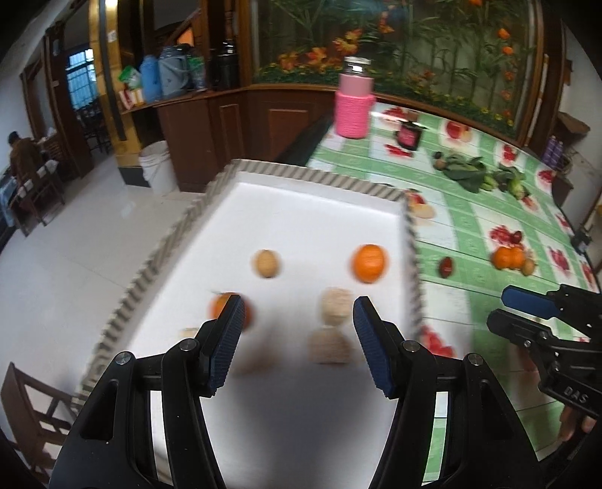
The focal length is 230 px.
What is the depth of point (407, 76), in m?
0.944
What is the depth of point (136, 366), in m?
0.063
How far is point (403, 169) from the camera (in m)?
0.383
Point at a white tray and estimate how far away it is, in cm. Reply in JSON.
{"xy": [263, 210], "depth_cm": 27.0}
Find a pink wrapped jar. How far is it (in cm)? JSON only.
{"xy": [353, 101], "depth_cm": 40.0}
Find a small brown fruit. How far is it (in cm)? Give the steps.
Location: (266, 263)
Endpoints: (251, 263), (280, 263)
Apparent size = 280 − 251 = 29 px
Actual size ≈ 2.5 cm
Depth = focal length × actual size ÷ apparent size = 230 × 2.5 ÷ 29 = 19.8 cm
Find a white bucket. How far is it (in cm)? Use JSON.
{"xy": [158, 165], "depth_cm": 143.6}
